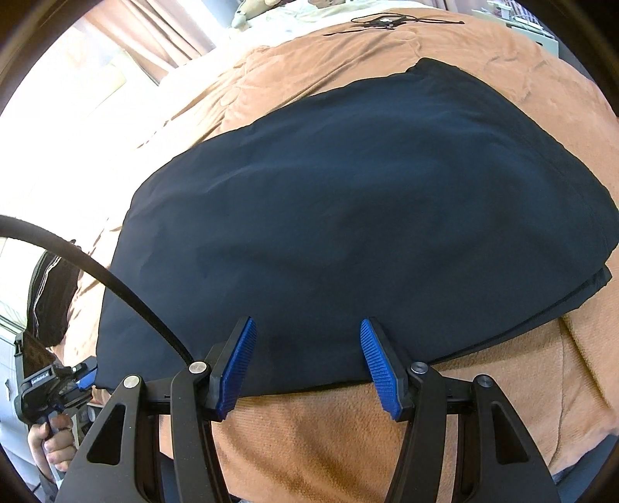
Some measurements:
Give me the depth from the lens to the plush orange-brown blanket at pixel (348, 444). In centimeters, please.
8.9

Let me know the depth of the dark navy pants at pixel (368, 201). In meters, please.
0.135

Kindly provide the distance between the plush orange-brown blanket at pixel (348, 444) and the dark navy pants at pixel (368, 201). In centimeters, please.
13.1

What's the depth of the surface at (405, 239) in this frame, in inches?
4.8

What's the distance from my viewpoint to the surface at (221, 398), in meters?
0.063

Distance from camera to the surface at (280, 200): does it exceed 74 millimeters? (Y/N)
Y.

